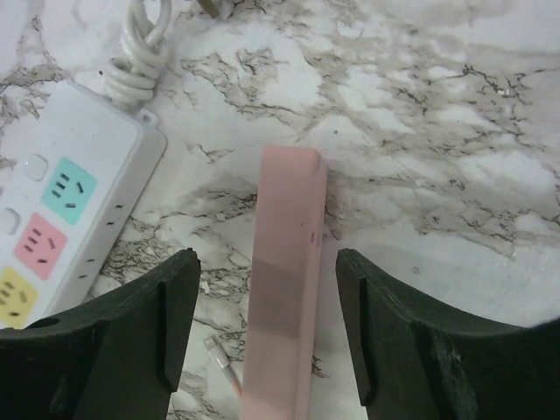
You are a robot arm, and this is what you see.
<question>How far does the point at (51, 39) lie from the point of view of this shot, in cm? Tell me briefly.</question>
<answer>About 27.2 cm.</answer>
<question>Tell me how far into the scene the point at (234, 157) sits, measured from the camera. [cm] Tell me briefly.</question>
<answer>Estimated at 22.1 cm.</answer>
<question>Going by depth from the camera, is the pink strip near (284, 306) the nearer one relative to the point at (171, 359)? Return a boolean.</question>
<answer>False</answer>
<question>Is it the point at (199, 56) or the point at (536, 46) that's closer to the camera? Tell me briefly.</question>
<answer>The point at (536, 46) is in front.</answer>
